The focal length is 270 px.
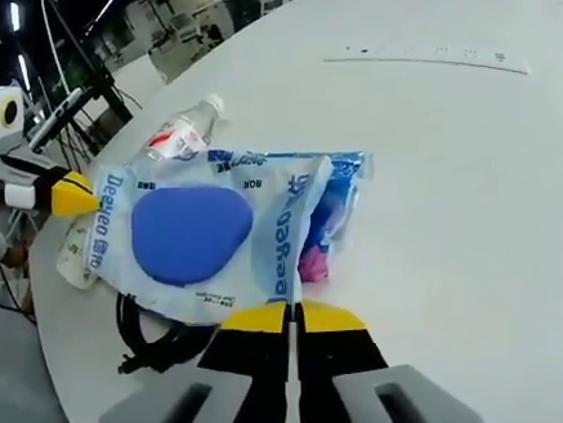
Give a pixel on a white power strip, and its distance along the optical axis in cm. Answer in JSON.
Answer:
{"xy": [436, 56], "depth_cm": 26.5}

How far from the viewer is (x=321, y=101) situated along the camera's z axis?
28.7 cm

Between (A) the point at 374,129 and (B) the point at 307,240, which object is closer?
(B) the point at 307,240

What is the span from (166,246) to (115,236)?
68 millimetres

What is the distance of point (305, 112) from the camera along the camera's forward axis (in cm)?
28.4

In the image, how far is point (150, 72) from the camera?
1.69 m

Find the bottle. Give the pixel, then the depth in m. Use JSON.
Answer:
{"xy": [178, 136], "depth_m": 0.268}

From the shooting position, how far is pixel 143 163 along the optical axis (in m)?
0.23

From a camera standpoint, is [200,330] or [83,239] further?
[83,239]

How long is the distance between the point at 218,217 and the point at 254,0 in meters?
3.45

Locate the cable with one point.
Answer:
(137, 339)

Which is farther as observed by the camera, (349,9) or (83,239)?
(349,9)

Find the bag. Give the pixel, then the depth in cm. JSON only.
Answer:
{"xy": [193, 235], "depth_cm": 18.2}

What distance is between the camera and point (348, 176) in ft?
0.55

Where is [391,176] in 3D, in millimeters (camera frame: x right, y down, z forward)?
(83, -25, 193)

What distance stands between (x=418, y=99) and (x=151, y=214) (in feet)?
0.88

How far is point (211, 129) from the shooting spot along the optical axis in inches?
12.38

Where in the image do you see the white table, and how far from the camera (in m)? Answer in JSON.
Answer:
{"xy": [505, 201], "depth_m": 0.139}

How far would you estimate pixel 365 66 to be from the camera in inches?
11.95

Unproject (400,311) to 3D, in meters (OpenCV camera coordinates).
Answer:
(0.066, 0.058, 0.136)

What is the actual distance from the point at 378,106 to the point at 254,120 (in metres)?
0.15

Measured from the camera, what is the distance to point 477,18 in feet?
0.97
